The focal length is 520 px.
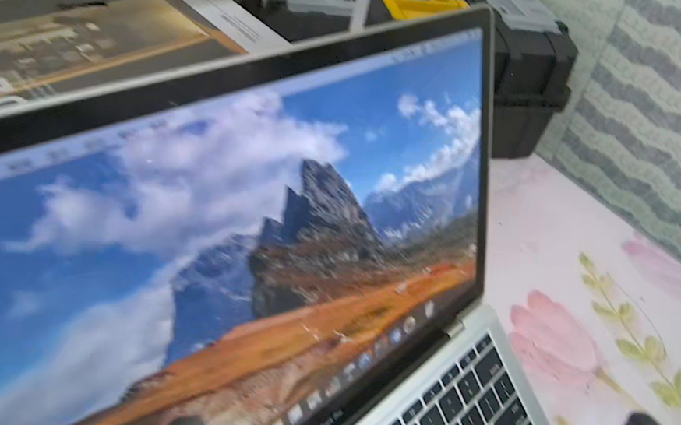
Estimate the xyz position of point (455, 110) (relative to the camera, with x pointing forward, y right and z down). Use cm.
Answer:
(31.4, 7.2, -6.0)

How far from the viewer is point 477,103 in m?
0.326

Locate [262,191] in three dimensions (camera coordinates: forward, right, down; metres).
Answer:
(0.245, -0.034, -0.010)

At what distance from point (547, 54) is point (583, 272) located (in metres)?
0.247

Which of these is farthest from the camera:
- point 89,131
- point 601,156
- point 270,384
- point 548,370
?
point 601,156

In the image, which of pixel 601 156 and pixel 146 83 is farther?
pixel 601 156

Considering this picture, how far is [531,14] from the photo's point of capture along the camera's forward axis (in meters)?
0.639

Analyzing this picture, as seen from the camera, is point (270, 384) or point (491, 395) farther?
point (491, 395)

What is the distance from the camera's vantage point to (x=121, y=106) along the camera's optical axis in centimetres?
19.8

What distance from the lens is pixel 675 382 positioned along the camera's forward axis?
1.661 feet

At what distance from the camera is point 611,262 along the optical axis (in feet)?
1.988

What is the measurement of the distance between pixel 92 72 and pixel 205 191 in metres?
0.204

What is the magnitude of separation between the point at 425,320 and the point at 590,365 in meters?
0.258

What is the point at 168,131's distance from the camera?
0.211m

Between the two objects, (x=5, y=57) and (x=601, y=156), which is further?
(x=601, y=156)

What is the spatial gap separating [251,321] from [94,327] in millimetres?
68

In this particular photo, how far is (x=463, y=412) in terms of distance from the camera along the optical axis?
0.358m

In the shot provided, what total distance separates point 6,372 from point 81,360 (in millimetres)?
23

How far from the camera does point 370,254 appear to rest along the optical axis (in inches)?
11.79

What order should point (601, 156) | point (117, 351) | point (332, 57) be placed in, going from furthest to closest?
point (601, 156), point (332, 57), point (117, 351)

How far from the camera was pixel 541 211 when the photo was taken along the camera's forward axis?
0.653m

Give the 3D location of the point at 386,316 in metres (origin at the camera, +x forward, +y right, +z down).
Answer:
(0.323, 0.030, 0.057)
